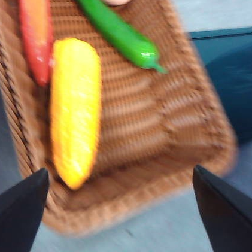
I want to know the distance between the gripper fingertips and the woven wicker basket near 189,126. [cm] 18.6 centimeters
